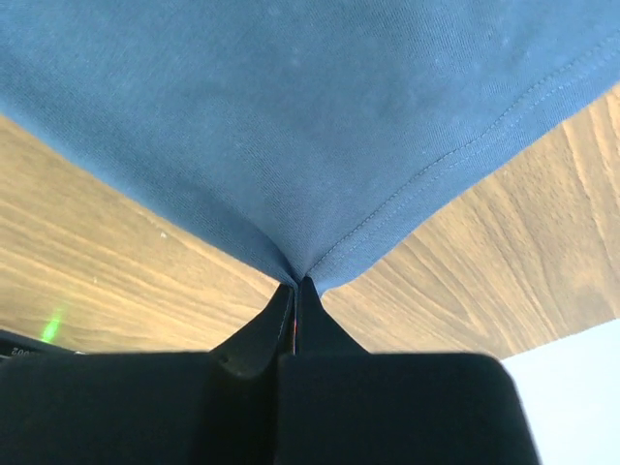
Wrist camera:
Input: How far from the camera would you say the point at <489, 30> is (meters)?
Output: The depth is 0.114 m.
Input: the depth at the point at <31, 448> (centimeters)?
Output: 3.0 cm.
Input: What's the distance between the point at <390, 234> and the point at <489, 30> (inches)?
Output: ~3.5 in
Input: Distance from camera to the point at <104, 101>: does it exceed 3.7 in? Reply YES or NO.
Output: YES
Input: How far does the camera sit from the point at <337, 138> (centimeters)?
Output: The point at <337, 138> sits about 13.7 cm away.
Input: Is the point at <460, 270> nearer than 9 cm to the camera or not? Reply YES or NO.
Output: NO
